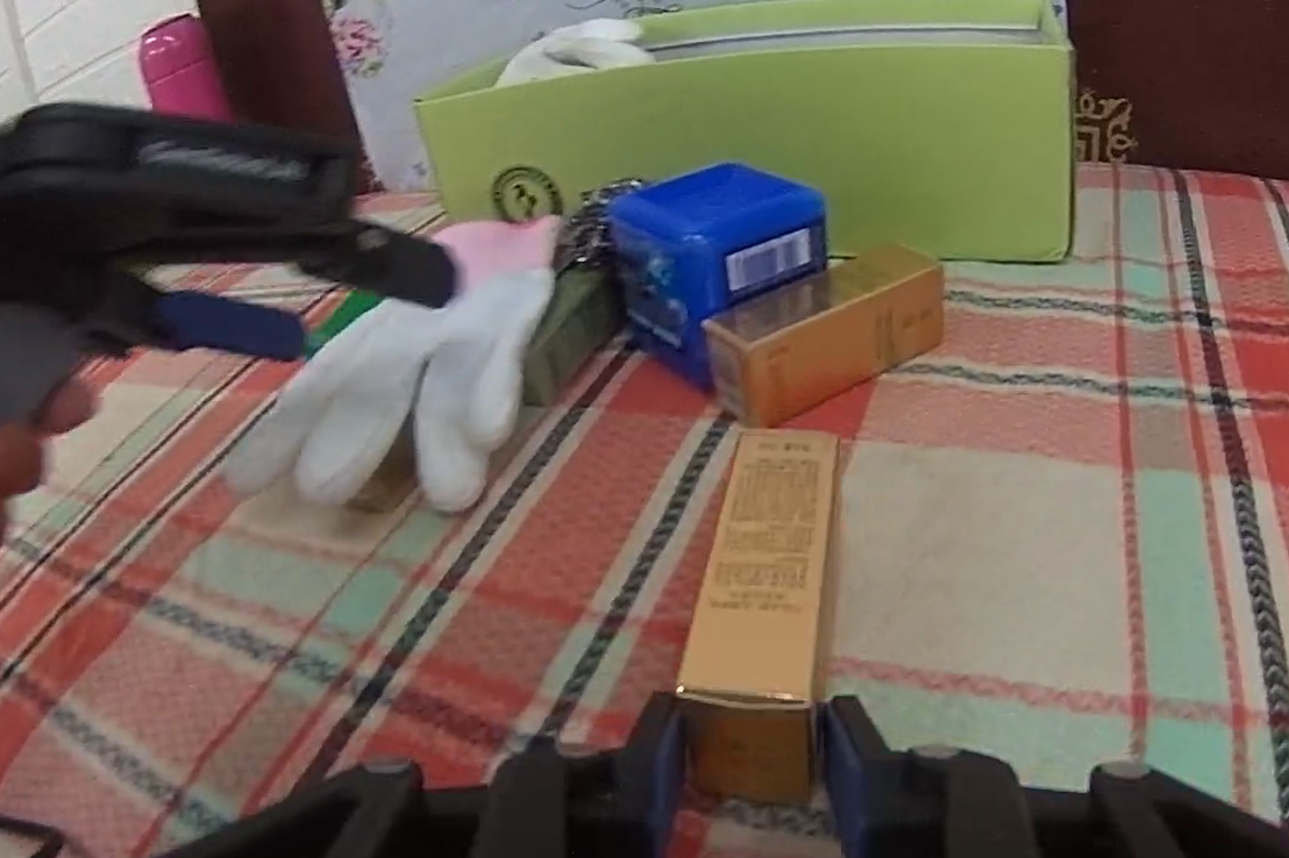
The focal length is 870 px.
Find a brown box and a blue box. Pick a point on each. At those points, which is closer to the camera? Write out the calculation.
Brown box: pixel (757, 629), depth ≈ 14.0 cm
Blue box: pixel (705, 241), depth ≈ 24.5 cm
Depths: 14.0 < 24.5
Closer: brown box
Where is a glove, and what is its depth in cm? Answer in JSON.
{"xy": [441, 371], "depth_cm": 25.9}
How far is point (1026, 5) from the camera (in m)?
0.376
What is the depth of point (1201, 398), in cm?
24.6
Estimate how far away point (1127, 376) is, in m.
0.259
